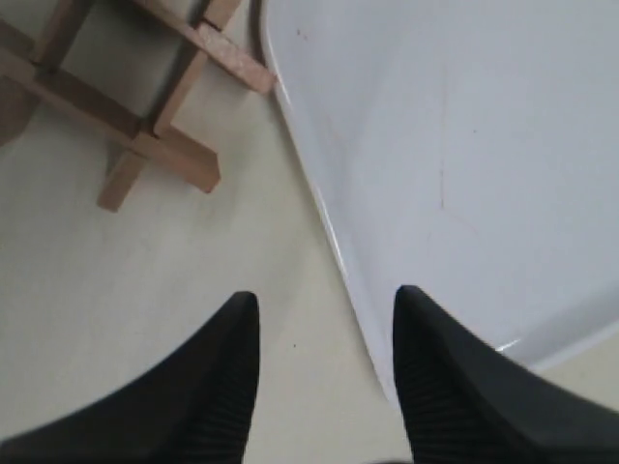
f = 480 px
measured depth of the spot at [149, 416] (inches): 2.5
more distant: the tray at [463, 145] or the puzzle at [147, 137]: tray
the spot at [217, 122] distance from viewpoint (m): 0.156
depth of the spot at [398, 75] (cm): 16.5
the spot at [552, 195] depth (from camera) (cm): 20.0
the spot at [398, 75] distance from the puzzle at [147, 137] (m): 0.087
